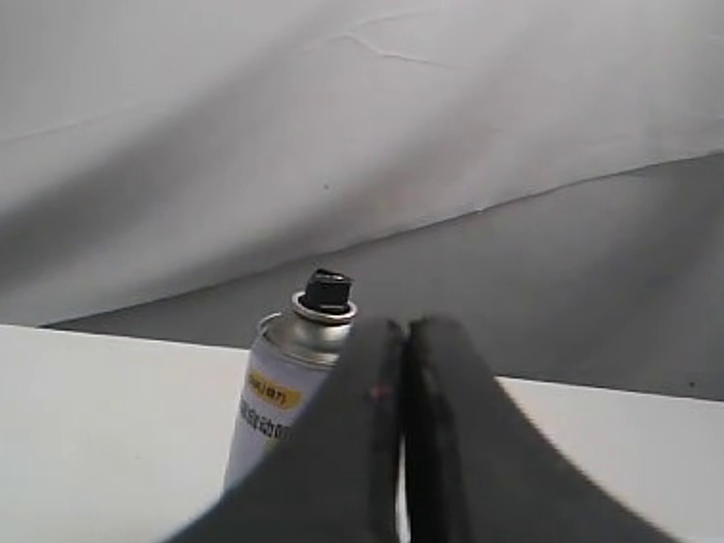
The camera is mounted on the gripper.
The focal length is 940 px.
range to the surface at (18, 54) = 850 millimeters
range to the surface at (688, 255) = 1115 millimeters
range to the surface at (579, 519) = 75 millimeters
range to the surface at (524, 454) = 86 millimeters
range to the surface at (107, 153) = 899 millimeters
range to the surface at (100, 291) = 952 millimeters
